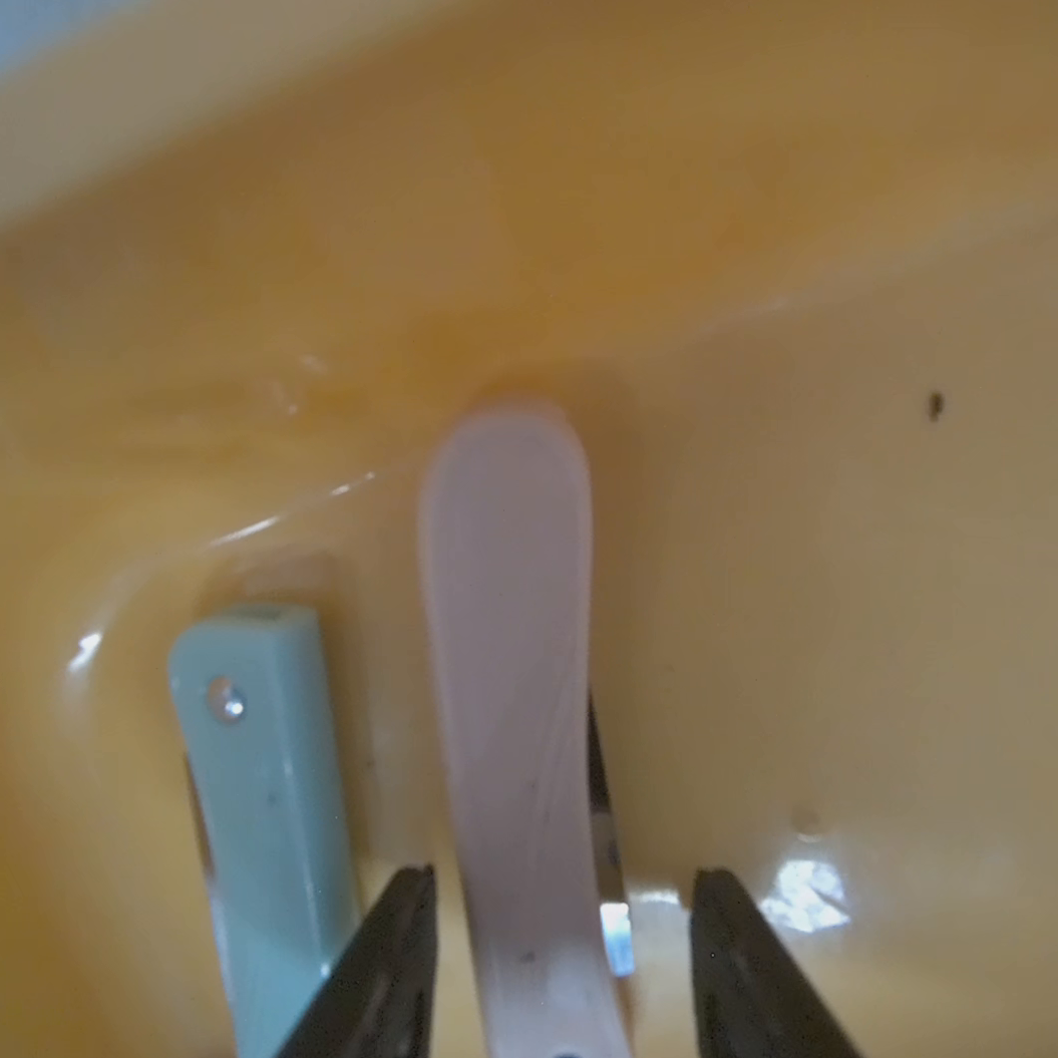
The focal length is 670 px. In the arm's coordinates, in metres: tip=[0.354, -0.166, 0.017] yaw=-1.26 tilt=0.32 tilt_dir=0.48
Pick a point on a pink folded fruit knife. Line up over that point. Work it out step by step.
Pink folded fruit knife: pixel (508, 661)
Spot straight below the gripper: (536, 877)
Gap right in the picture ≈ -0.004 m
Gap up in the picture ≈ 0.031 m
Picture right, in the arm's axes = (cos(yaw), sin(yaw)) = (cos(-1.26), sin(-1.26)) = (0.306, -0.952)
Picture up, in the arm's axes = (-sin(yaw), cos(yaw)) = (0.952, 0.306)
Move = gap right · picture right + gap up · picture up = -0.004 · (0.306, -0.952) + 0.031 · (0.952, 0.306) = (0.028, 0.013) m
Goal = tip + move = (0.354, -0.166) + (0.028, 0.013) = (0.382, -0.153) m
Length of the move = √(0.028² + 0.013²) = 0.031 m
Lined up before the move (within 0.02 m)? 0.031 ≥ 0.02, so no
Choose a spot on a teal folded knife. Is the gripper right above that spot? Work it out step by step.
Teal folded knife: pixel (266, 787)
Spot straight below the gripper: (536, 877)
Gap right in the picture ≈ -0.037 m
Gap up in the picture ≈ 0.013 m
Picture right, in the arm's axes = (cos(yaw), sin(yaw)) = (cos(-1.26), sin(-1.26)) = (0.306, -0.952)
Picture up, in the arm's axes = (-sin(yaw), cos(yaw)) = (0.952, 0.306)
Move = gap right · picture right + gap up · picture up = -0.037 · (0.306, -0.952) + 0.013 · (0.952, 0.306) = (0.001, 0.039) m
Goal = tip + move = (0.354, -0.166) + (0.001, 0.039) = (0.355, -0.127) m
Length of the move = √(0.001² + 0.039²) = 0.039 m
Lined up (within 0.02 m)? 0.039 ≥ 0.02, so no
